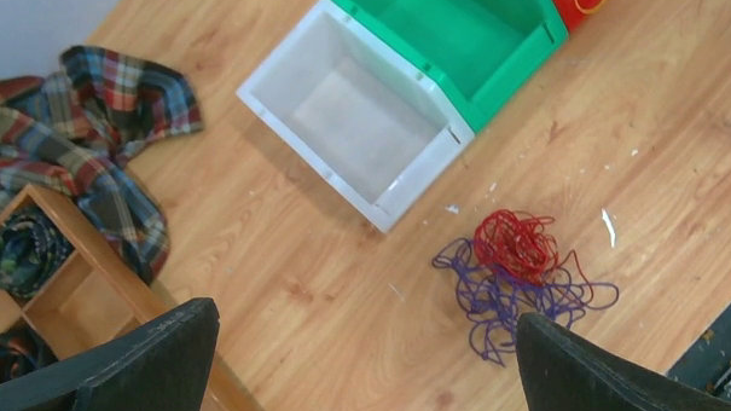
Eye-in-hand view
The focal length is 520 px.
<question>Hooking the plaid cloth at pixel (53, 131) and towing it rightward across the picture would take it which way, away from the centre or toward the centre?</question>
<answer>toward the centre</answer>
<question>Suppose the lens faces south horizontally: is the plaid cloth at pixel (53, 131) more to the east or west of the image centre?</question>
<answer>east</answer>
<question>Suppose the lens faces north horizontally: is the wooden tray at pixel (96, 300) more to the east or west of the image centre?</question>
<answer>west</answer>
